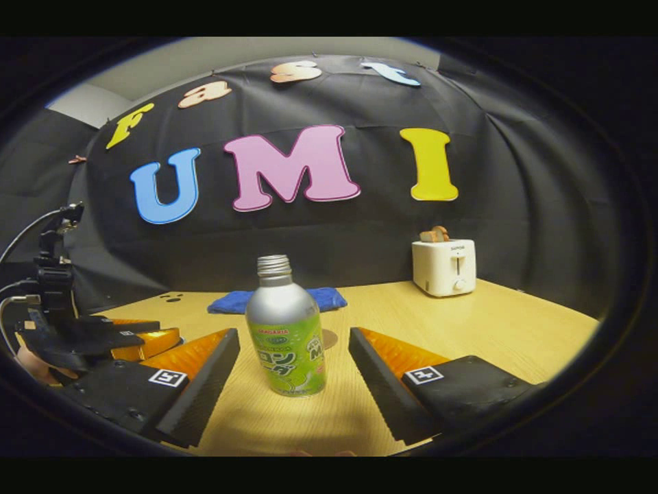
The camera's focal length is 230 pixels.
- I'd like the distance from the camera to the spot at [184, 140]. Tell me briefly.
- I'd estimate 53.2 centimeters.
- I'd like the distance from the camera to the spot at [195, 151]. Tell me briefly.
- I'd estimate 54.2 centimeters.
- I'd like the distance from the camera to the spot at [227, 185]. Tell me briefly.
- I'd estimate 57.6 centimeters.
